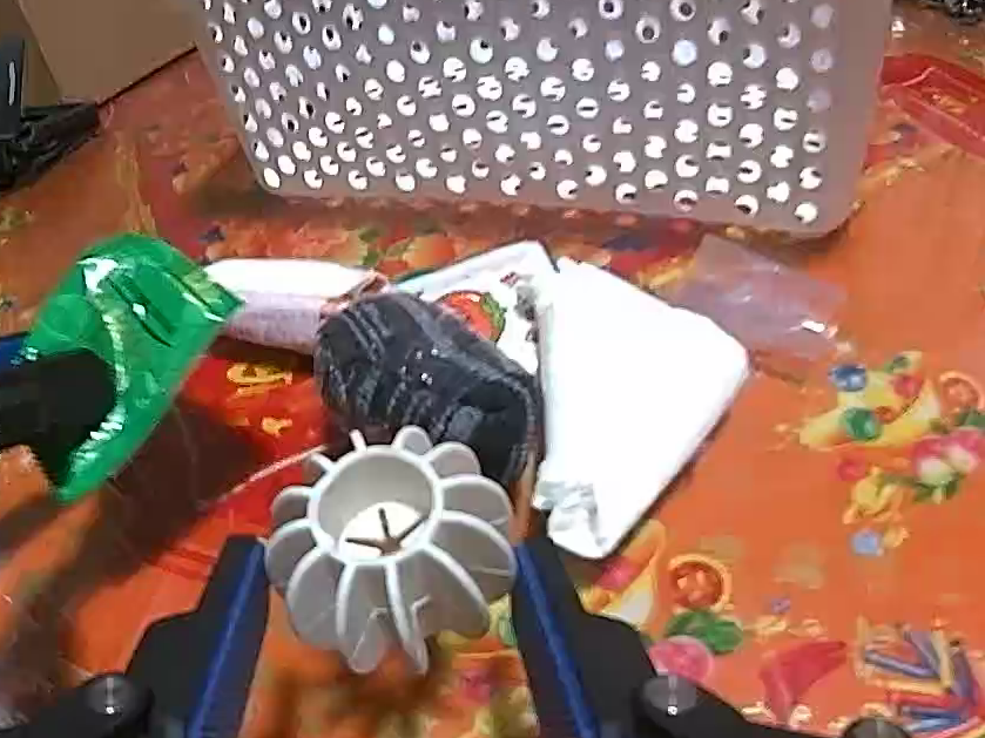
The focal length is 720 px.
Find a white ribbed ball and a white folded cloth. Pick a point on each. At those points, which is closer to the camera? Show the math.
White ribbed ball: at (389, 560), depth ≈ 11.1 cm
White folded cloth: at (631, 394), depth ≈ 17.8 cm
Compare the depths: 11.1 < 17.8
Closer: white ribbed ball
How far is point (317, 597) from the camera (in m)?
0.111
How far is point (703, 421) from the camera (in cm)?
17.4
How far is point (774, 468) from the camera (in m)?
0.181
